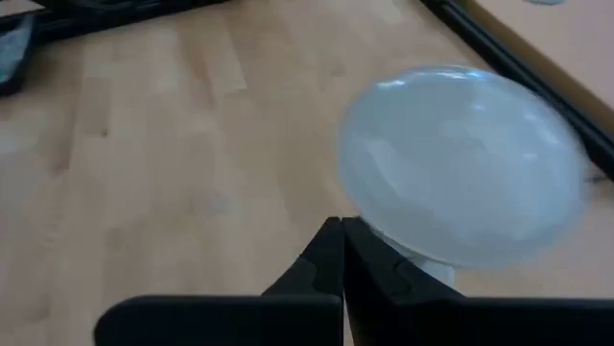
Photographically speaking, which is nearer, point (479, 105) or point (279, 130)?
point (479, 105)

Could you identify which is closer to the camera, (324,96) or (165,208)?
(165,208)

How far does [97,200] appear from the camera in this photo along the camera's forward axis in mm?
316

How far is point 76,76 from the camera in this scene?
0.431 metres

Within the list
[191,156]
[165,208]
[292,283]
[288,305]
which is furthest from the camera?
[191,156]

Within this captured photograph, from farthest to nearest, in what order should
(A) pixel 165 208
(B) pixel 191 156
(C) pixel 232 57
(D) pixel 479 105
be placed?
(C) pixel 232 57, (B) pixel 191 156, (A) pixel 165 208, (D) pixel 479 105

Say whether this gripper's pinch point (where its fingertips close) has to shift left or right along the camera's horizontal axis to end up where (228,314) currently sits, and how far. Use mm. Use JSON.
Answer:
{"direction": "left", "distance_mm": 20}

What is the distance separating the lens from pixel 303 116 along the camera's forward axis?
36.0 centimetres

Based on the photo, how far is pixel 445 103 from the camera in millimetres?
112

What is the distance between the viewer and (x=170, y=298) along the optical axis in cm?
3.6

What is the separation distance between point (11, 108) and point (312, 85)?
39.0 centimetres

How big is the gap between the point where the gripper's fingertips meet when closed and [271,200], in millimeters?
200

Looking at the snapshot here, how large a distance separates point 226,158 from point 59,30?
38.2 centimetres

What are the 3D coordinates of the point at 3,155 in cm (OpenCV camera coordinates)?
(-35.2, -2.3, 35.7)

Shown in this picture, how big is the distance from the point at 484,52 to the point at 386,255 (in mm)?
411

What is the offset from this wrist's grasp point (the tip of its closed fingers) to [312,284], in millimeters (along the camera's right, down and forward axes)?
(-10, 3, -47)

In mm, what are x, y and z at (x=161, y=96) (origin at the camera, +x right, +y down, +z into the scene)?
(-189, -99, 396)

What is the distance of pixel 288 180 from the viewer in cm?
31.4

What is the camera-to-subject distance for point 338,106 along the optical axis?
0.367m

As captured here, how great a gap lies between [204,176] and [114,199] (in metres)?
0.092

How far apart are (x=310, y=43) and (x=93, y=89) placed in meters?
0.296

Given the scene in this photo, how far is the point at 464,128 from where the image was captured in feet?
0.365

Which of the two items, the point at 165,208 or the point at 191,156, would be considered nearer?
the point at 165,208

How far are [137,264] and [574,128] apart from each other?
43.9cm

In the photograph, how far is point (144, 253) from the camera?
28.1cm

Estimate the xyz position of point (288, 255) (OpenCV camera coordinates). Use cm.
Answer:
(-1.9, 6.9, 27.2)

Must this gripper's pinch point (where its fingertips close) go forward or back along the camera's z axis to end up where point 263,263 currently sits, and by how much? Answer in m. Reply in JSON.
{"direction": "forward", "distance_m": 0.160}
